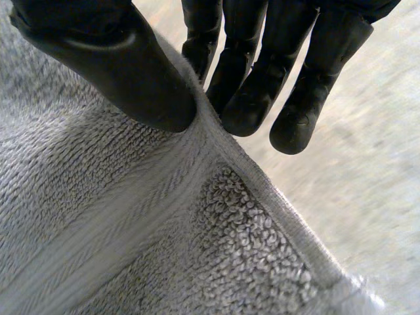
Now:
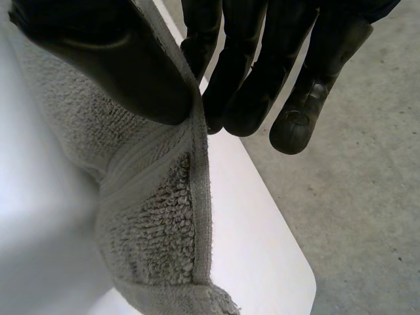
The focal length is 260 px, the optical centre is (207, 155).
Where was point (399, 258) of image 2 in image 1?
out of view
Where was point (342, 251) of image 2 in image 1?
out of view
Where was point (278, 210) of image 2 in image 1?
out of view
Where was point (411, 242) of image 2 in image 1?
out of view
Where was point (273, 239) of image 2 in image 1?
out of view
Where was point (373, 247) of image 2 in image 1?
out of view
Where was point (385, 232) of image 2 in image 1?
out of view
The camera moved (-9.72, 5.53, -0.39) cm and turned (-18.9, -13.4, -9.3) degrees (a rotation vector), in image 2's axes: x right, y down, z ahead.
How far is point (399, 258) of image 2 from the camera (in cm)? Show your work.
In image 1: out of view, so can't triangulate
Depth ≈ 60.4 cm
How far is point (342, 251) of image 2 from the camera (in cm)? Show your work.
In image 1: out of view, so can't triangulate
Depth ≈ 66.7 cm
